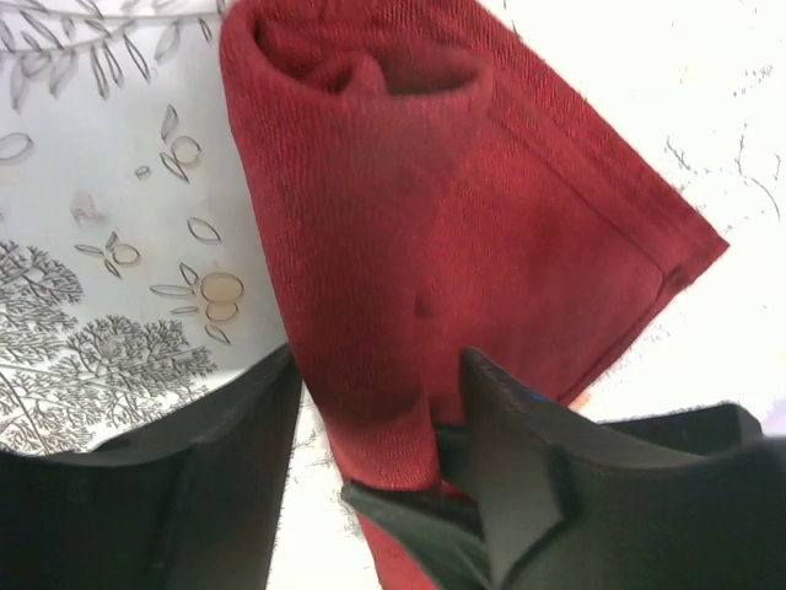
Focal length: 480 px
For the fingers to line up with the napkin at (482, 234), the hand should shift 3.2 centimetres right.
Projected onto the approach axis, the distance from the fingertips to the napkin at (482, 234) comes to 3.0 centimetres.
